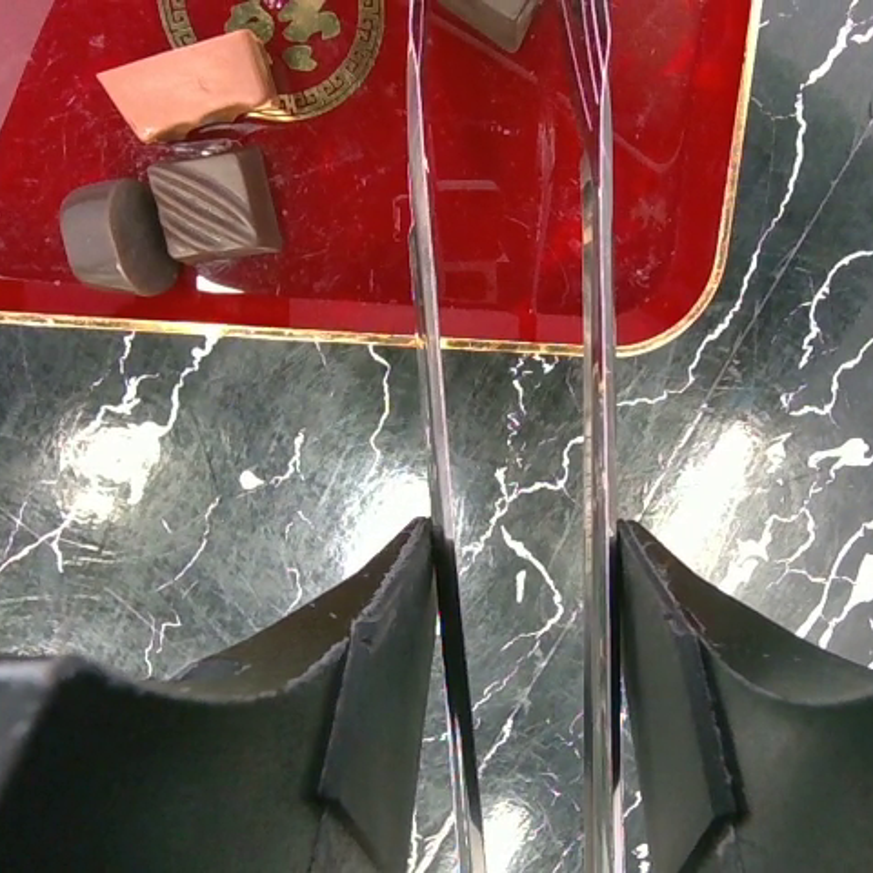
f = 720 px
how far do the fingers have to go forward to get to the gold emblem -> 4.4 inches
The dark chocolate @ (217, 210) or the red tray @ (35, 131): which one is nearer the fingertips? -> the dark chocolate
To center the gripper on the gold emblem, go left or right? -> left
